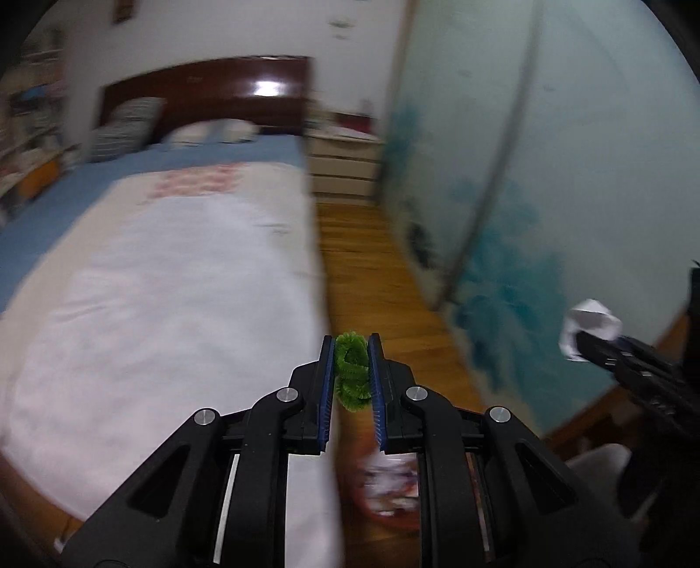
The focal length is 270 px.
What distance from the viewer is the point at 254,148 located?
1.226m

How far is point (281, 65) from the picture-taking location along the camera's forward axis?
1.371m

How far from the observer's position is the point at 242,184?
2.575ft

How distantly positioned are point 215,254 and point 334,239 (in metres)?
1.062

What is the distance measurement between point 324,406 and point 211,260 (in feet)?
1.556

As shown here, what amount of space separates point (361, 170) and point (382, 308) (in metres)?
1.056

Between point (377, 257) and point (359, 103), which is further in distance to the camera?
point (359, 103)

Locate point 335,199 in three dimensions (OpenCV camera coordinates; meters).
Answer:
(-0.104, -0.585, 1.834)

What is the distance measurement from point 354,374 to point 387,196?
1.810 metres

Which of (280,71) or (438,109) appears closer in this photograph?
(438,109)

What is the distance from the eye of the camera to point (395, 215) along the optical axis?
1.642m

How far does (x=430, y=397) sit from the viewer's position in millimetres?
74

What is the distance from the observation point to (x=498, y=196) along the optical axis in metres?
0.795

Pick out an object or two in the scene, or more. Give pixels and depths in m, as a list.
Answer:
- green fuzzy scrap (351, 372): 0.102 m
- bed (166, 315): 0.343 m

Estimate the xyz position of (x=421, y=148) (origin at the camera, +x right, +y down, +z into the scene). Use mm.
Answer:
(384, -721, 1286)

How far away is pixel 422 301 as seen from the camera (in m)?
1.232

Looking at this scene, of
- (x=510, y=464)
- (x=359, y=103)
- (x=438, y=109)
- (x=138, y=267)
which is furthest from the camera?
(x=359, y=103)

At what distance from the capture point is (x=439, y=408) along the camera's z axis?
69 millimetres
